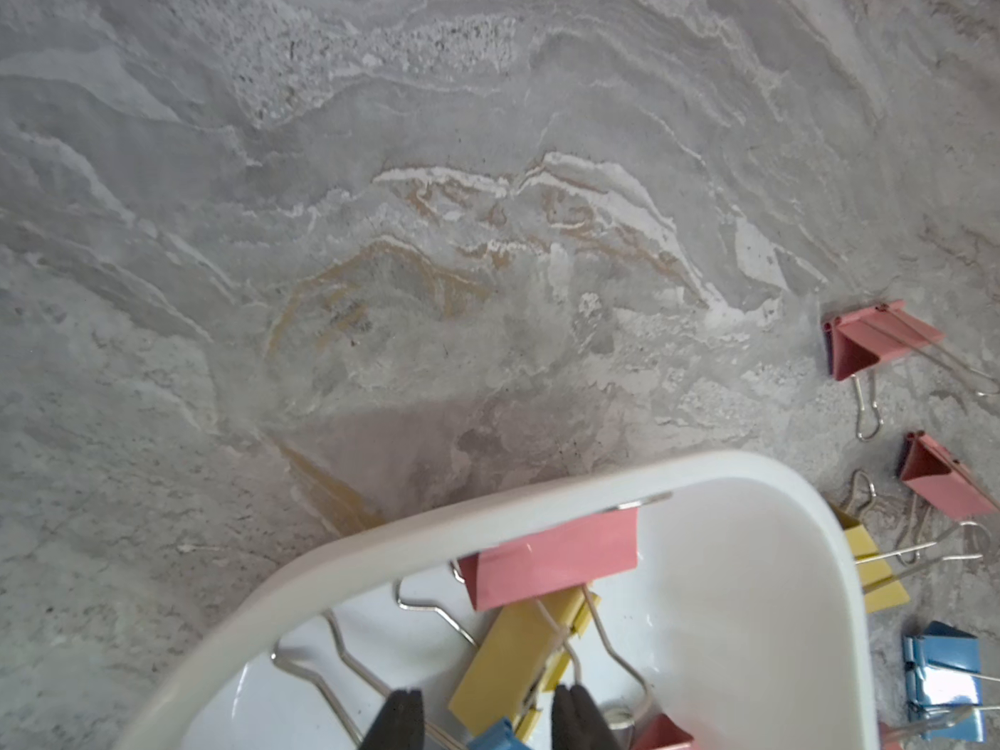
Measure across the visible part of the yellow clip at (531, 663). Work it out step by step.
True size ≈ 2.3 cm
Edge pixels: (484, 639), (559, 678)
Size in the image = √((559 − 484)² + (678 − 639)²) = 85 px
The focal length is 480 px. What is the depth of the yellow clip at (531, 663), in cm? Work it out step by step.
Distance from the camera = focal length × true size / size in the image = 480 × 2.3 / 85 = 13.0 cm
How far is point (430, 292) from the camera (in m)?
0.14
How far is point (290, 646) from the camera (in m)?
0.12
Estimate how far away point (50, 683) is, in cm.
10.4
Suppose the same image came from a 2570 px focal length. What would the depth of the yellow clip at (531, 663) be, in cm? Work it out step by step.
Distance from the camera = focal length × true size / size in the image = 2570 × 2.3 / 85 = 69.5 cm
